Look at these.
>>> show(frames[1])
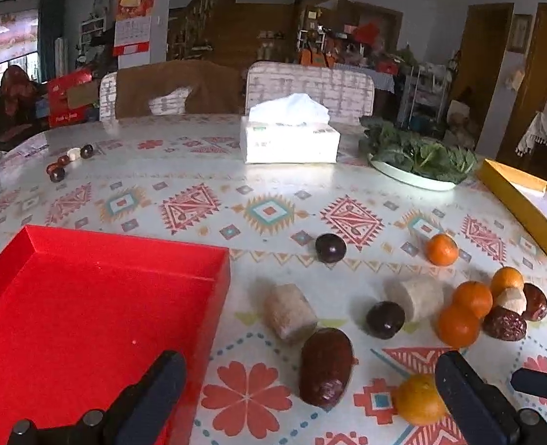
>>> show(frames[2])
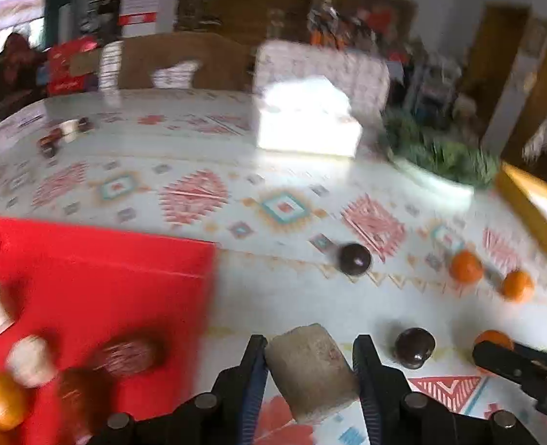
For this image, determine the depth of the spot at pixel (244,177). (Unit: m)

0.332 m.

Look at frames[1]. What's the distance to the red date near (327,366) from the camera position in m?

0.149 m.

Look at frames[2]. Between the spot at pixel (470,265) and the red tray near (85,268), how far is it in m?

0.325 m.

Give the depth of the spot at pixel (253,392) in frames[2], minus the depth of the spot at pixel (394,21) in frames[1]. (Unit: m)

-3.513 m.

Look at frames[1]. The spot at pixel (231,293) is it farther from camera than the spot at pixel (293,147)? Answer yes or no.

No.

